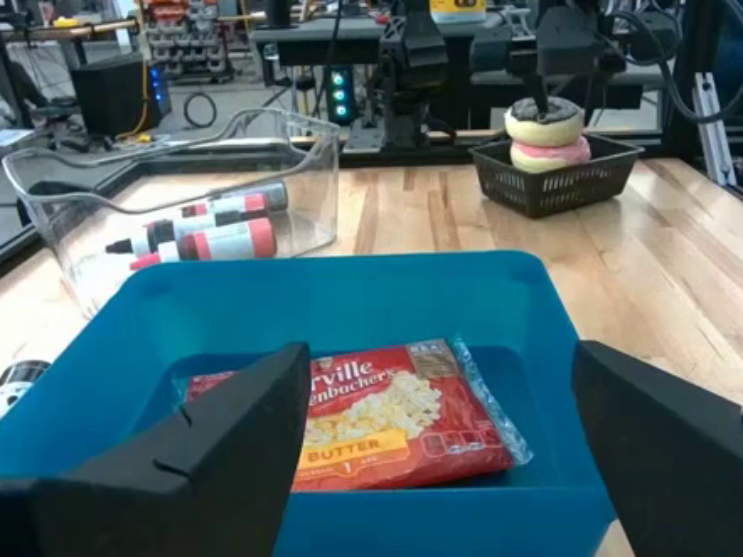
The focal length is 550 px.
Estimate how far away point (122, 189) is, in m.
0.699
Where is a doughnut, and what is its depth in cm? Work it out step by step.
Location: (553, 132)
Edges: (506, 122), (582, 122)
Size in the image = 582 - 506 = 76 px
Actual size: about 7.6 cm
Distance = focal length * actual size / size in the image = 550 * 7.6 / 76 = 55.0 cm
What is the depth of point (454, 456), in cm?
26.4
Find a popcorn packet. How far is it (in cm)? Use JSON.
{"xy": [408, 426], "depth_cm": 27.9}
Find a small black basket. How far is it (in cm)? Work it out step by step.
Location: (543, 194)
Edges: (480, 183), (631, 171)
Size in the image = sqrt((631 - 480)^2 + (183 - 171)^2) = 151 px
Actual size: about 16.1 cm
Distance = focal length * actual size / size in the image = 550 * 16.1 / 151 = 58.6 cm
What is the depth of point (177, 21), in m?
4.959
